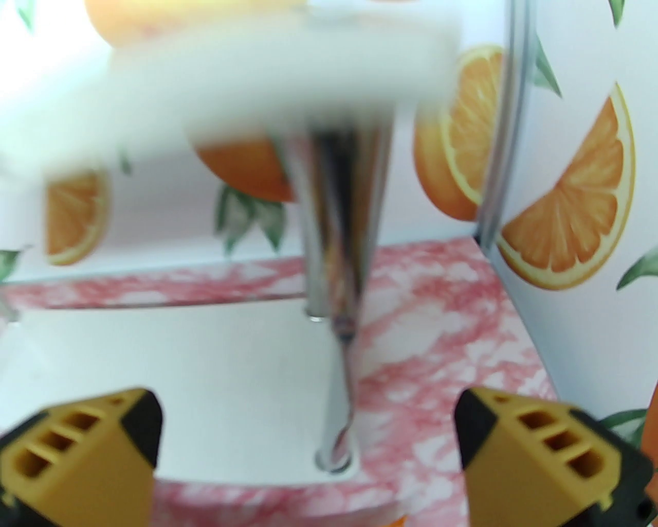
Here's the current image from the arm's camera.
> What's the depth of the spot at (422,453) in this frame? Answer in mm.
282
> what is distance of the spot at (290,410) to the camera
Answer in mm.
271
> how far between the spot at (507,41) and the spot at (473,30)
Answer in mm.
54
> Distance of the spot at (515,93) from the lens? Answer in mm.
358
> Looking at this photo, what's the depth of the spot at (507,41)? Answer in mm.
326
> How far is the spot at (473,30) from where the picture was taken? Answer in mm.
325
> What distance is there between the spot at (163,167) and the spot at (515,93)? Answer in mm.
493
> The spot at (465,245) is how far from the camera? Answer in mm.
509
